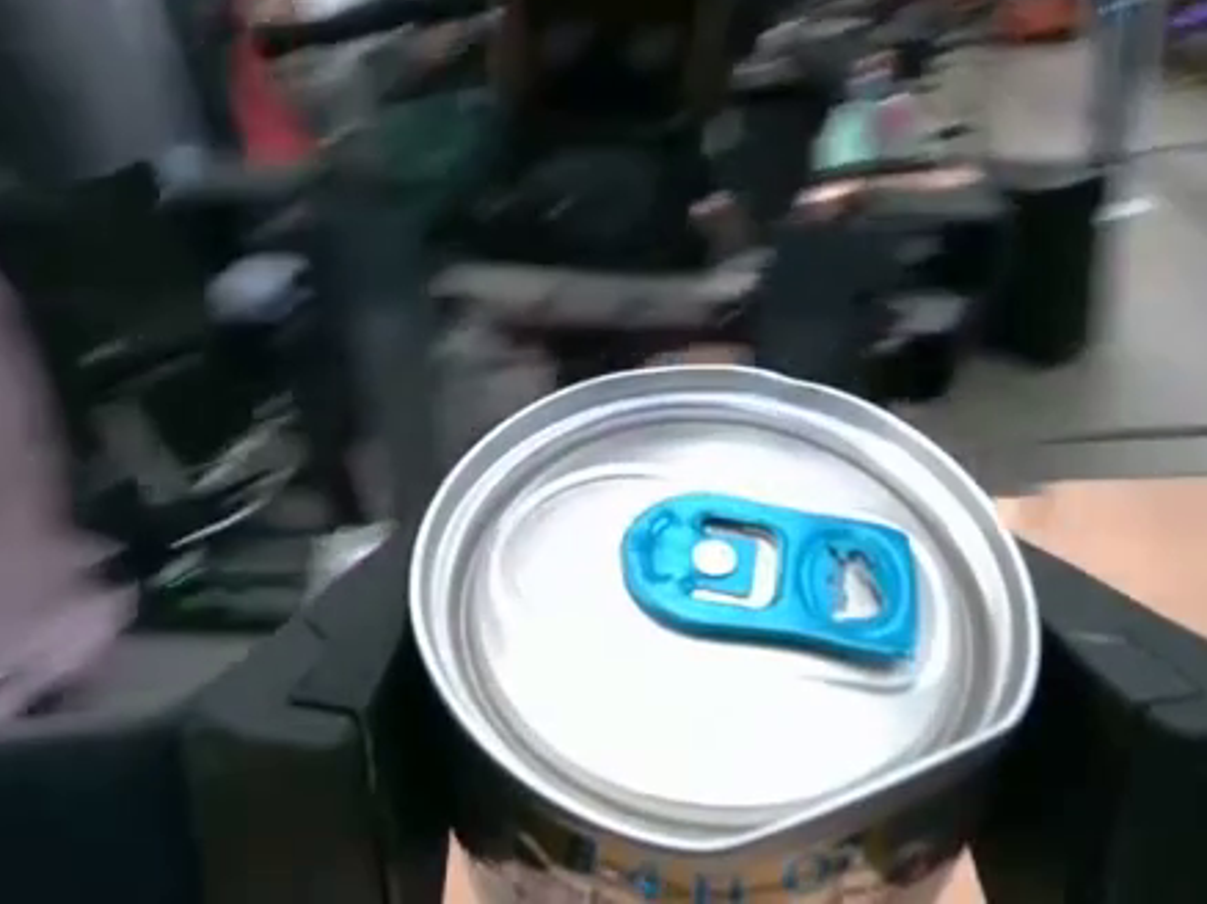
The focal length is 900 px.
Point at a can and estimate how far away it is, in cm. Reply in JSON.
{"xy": [726, 629], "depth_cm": 7.5}
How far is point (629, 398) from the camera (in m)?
0.09
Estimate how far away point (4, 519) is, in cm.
233.4
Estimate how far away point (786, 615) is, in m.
0.07
